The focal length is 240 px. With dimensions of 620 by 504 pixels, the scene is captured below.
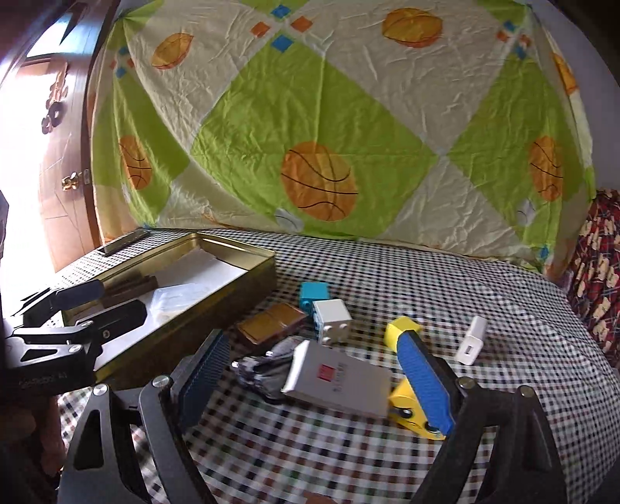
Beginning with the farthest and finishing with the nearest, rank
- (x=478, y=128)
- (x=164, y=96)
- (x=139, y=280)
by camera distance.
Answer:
(x=164, y=96), (x=478, y=128), (x=139, y=280)

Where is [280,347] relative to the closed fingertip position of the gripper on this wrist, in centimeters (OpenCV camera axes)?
(-2.9, 3.4, 6.9)

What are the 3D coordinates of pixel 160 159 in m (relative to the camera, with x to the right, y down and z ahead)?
(-0.393, -0.277, 0.476)

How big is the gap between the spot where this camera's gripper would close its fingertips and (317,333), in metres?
0.127

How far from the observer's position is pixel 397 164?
40.6 centimetres

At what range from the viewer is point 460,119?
33.5 cm

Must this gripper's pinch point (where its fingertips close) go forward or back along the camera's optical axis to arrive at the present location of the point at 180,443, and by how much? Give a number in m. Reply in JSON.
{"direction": "back", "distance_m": 0.086}

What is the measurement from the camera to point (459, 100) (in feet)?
1.043

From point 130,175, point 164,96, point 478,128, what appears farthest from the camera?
point 130,175

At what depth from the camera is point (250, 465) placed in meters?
0.123

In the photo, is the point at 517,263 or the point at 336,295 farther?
the point at 517,263

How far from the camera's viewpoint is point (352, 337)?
0.839 feet

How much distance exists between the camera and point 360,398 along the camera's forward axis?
0.152 m

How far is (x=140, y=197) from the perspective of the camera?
51.0cm

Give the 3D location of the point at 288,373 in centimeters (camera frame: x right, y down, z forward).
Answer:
(-1.8, 8.3, 17.2)

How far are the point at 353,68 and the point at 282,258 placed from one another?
40.0cm

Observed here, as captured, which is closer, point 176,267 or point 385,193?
point 176,267

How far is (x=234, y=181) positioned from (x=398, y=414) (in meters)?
0.510

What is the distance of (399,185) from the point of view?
0.422 m

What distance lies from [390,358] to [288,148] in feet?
1.327

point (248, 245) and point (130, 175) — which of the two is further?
point (130, 175)

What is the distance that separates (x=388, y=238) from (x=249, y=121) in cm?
37.7

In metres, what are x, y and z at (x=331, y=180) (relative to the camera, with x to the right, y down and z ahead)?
(0.036, -0.168, 0.442)

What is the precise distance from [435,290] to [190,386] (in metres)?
0.369

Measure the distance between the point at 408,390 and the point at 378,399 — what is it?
0.024 meters

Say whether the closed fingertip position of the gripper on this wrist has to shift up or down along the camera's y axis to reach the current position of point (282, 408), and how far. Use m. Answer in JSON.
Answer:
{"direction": "down", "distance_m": 0.081}

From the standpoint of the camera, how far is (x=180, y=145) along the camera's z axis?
46.7cm
